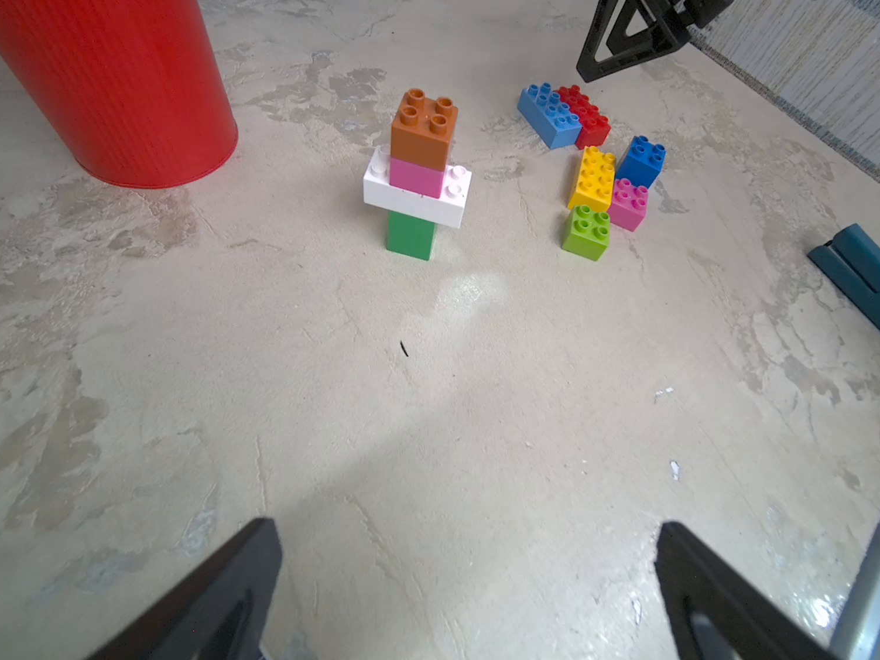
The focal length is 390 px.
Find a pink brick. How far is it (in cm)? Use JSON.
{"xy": [628, 197], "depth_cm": 34.3}
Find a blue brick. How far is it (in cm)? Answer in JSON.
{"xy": [554, 121], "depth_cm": 37.7}
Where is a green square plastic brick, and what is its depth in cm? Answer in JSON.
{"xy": [589, 226], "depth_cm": 31.7}
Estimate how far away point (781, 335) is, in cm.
32.8
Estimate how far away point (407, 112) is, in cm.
21.9
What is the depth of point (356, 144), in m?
0.333
